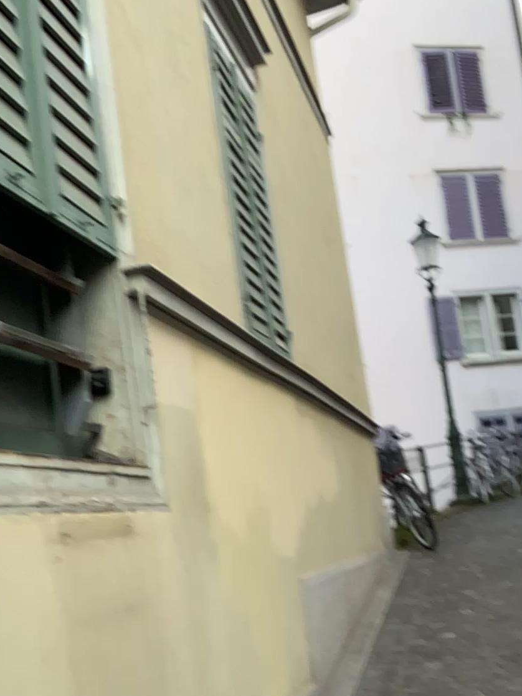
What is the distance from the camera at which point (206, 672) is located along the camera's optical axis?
3.22 metres

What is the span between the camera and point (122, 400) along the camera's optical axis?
3123 millimetres

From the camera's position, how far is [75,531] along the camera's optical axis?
2449 millimetres

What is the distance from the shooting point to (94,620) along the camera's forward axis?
7.97 ft

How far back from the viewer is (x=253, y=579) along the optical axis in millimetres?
4054

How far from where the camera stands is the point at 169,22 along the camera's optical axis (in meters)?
4.40

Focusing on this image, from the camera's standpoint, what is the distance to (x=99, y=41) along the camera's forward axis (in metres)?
3.38

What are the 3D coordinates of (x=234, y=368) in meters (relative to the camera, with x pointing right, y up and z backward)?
(-0.12, -0.09, -4.45)

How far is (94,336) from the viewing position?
3162mm

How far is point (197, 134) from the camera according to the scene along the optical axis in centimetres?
450
